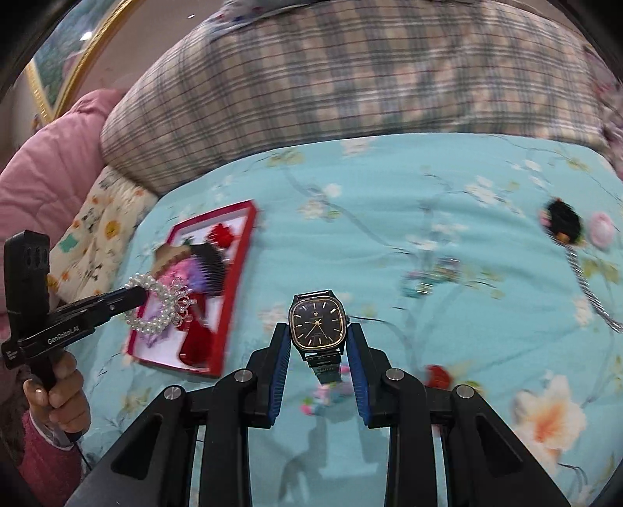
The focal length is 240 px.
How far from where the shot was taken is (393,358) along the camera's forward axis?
20.0 cm

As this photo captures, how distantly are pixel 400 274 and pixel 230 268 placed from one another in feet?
0.716

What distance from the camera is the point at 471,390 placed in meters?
0.064

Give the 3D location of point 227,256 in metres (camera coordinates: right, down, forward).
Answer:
(-0.139, -0.016, 0.360)

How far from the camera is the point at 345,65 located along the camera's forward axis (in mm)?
316

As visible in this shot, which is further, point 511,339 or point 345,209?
point 345,209

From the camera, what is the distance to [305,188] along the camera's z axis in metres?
0.379

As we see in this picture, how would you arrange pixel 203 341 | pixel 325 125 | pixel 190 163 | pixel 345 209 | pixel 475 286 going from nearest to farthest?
pixel 475 286 < pixel 203 341 < pixel 345 209 < pixel 325 125 < pixel 190 163

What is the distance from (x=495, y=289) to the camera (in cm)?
19.0

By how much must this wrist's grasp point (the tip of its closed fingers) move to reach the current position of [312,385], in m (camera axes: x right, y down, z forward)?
(-0.005, 0.081, 0.089)

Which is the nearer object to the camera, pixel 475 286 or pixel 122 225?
pixel 475 286

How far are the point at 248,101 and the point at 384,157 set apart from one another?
283 millimetres

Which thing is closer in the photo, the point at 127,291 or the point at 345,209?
the point at 127,291

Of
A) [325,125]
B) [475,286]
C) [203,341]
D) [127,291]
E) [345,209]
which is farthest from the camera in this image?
[325,125]

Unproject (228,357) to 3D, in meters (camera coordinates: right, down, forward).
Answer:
(-0.107, 0.110, 0.266)

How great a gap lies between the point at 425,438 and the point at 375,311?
19.6 centimetres

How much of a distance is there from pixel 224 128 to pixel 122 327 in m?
0.472

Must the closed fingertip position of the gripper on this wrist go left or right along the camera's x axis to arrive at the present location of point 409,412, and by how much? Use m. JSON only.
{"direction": "right", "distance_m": 0.027}

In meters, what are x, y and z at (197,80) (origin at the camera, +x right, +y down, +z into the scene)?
(-0.239, -0.377, 0.329)

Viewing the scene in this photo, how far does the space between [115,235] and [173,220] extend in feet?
0.845

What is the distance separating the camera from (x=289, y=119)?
397mm

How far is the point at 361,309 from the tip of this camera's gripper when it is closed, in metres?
0.130

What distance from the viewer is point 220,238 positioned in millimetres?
370

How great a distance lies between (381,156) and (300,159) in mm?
147

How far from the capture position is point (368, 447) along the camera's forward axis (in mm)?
153

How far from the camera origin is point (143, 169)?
533 mm

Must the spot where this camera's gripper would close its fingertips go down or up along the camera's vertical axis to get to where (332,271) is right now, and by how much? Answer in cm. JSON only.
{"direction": "up", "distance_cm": 3.1}
